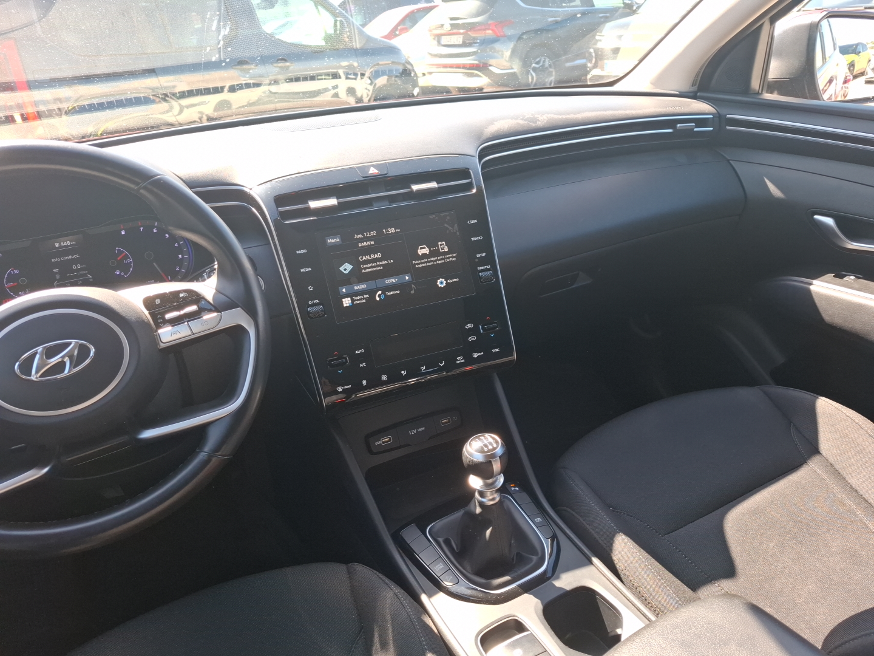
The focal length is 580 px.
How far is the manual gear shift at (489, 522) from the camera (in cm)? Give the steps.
Edges: (469, 439), (533, 578)
Physical size ≈ 15.4 cm
Size in pixels = √((533 - 469)² + (578 - 439)²) = 153 px
Distance = focal length × physical size / size in pixels = 580 × 15.4 / 153 = 58.4 cm
